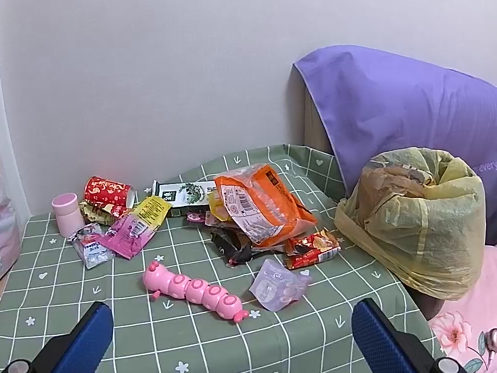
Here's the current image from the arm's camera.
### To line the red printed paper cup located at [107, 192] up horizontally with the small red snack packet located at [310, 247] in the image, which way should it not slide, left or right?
left

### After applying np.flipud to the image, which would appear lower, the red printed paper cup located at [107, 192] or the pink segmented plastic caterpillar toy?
the red printed paper cup

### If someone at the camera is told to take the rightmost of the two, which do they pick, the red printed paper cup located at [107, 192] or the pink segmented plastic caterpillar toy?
the pink segmented plastic caterpillar toy

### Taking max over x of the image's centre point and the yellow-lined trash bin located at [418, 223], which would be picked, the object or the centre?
the object

